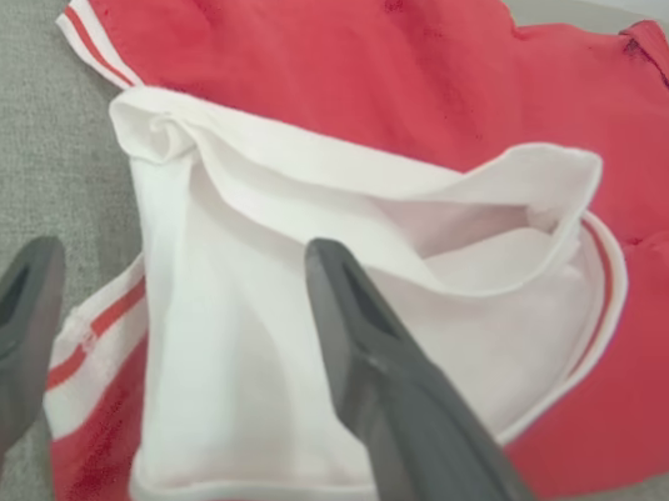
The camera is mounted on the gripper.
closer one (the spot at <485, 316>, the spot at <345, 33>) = spot at <485, 316>
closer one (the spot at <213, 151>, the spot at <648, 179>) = spot at <213, 151>
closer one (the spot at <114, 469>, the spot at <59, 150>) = spot at <114, 469>
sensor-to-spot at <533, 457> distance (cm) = 18.2
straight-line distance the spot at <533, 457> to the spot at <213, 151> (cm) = 12.0
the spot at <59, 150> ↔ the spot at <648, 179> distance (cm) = 26.0
